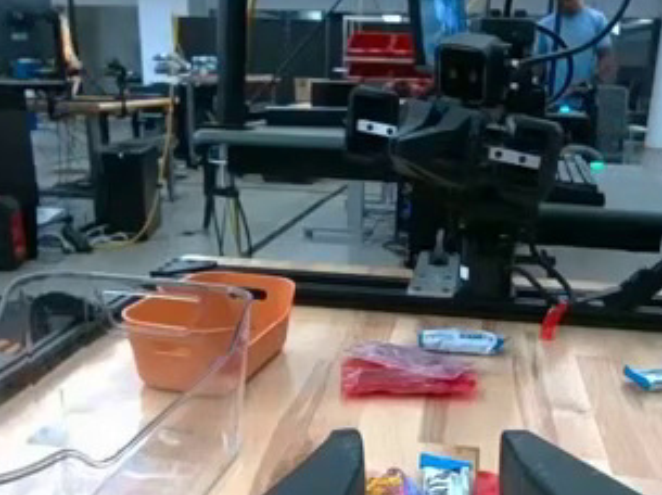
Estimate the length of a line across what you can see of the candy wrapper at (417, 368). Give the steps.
Real span ≈ 11.0 cm
Endpoints: (341, 370), (469, 368)
Span in pixels = √((469 - 341)² + (370 - 368)²) = 128 px
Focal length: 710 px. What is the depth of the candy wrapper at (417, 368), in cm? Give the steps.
Distance = focal length × real span / span in pixels = 710 × 11.0 / 128 = 61.0 cm
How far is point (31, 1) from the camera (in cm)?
403.8
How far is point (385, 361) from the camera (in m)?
0.618
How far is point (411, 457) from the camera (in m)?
0.478
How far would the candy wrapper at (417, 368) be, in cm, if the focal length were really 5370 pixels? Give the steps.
Distance = focal length × real span / span in pixels = 5370 × 11.0 / 128 = 461.5 cm
